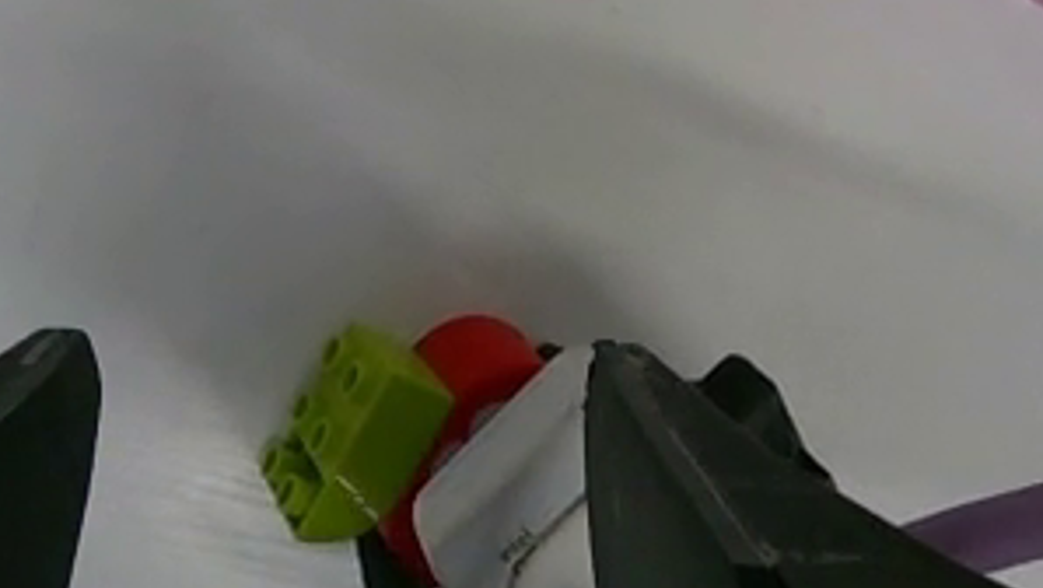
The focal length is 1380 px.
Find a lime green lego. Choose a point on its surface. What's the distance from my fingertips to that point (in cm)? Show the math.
Where the fingertips would meet: at (321, 366), depth ≈ 14.9 cm
Lime green lego: at (372, 407), depth ≈ 31.9 cm
Ahead = object depth − fingertip depth = 31.9 − 14.9 = 17.0 cm
Right of the fingertips ≈ 0.5 cm
Down from the fingertips ≈ 2.9 cm
Total distance = √(ahead² + right² + down²) = √(17.0² + 0.5² + 2.9²) = 17.3 cm
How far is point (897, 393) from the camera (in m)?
0.411
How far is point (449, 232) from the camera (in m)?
0.348
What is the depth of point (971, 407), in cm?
42.2
